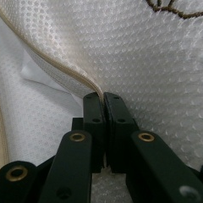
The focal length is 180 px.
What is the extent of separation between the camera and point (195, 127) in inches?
3.24

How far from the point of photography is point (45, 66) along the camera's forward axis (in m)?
0.15

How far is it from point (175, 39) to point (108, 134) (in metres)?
0.06

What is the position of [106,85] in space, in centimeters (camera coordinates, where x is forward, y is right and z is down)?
(13.3, 0.3, -1.2)

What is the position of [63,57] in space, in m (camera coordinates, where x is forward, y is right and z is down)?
(0.139, -0.029, -0.034)

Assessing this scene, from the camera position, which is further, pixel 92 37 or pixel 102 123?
pixel 92 37

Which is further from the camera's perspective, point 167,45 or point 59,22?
point 59,22

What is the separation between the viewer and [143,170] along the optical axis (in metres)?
0.06

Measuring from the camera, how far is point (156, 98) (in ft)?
0.31

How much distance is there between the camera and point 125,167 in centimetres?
8.2

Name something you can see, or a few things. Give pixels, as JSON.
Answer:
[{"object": "beige zipper band", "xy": [54, 62]}]

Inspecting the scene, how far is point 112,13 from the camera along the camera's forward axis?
11.0cm

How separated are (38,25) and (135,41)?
7.9 centimetres

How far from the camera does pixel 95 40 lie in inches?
5.32

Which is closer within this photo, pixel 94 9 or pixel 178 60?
pixel 178 60

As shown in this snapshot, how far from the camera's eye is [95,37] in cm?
13.5

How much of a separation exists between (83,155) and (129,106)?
62 mm

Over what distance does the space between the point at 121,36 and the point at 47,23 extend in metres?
0.07
